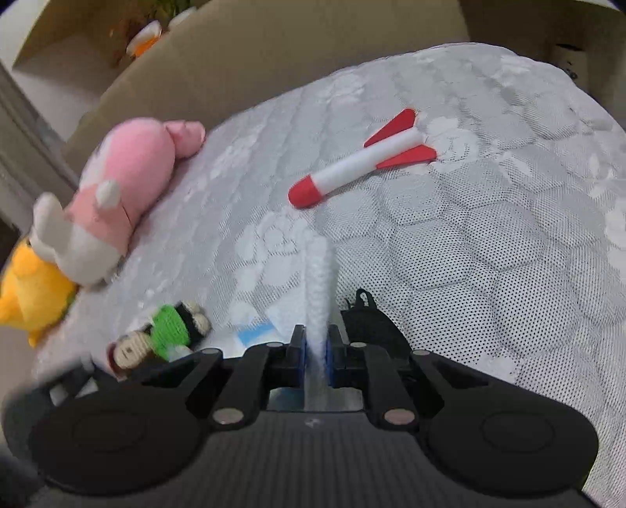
Q: Which lies at a shorter distance from the camera: the pink plush at 129,176 or pixel 176,439? Answer in a sentence.
A: Pixel 176,439 is the nearer one.
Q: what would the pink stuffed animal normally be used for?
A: it's a soft toy for cuddling or playing with.
Q: Give the depth of the white quilted cover at 489,235 relative to the camera. Tell me briefly.
A: 21.9 centimeters.
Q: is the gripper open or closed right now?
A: it looks mostly closed, with its jaws near each other around a white, rod-like thing.
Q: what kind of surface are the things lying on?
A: they're on a bed or mattress with a pale grey-white quilted cover.
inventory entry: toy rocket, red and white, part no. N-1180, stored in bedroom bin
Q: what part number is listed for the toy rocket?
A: the part number listed is N-1180.
Q: Along the viewing direction, how far away is the spot at 319,281? Tell me briefly.
A: Close to 13.8 centimeters.
Q: please estimate depth for the green crocheted doll at 164,332
Tell me briefly.
A: About 28.0 centimeters.
